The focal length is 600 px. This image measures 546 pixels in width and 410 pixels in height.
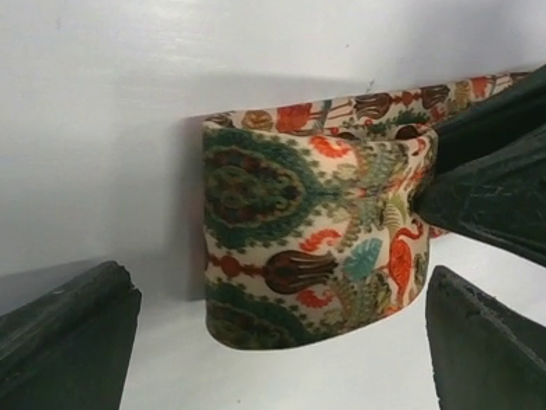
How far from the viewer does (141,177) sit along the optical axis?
152 millimetres

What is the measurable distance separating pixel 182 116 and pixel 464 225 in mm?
86

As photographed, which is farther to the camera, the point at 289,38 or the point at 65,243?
the point at 289,38

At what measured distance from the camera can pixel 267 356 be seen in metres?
0.20

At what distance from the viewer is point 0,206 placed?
13.0 centimetres

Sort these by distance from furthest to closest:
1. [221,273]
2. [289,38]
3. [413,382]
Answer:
[413,382] → [289,38] → [221,273]

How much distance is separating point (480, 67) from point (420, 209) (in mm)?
109

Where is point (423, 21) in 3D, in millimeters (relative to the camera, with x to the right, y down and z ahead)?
(55, -67, 217)

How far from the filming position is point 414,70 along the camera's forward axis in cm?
22.1

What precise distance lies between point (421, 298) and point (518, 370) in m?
0.19

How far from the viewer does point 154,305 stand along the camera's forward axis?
6.49 inches

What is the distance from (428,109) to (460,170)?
0.169 feet

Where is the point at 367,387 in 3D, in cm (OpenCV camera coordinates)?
(4.0, 7.7, 25.4)

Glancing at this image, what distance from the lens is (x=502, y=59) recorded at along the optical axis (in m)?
0.27

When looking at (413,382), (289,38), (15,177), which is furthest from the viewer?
(413,382)

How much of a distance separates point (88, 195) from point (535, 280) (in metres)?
0.30

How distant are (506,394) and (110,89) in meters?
0.10

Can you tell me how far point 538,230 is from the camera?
17.3 centimetres

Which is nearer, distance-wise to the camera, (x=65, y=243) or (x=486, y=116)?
(x=65, y=243)

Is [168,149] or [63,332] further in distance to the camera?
[168,149]

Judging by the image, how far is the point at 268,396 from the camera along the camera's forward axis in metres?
0.21

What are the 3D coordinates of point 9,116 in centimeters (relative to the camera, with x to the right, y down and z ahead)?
(-5.5, -1.8, 12.7)

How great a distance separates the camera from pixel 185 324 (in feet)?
0.57
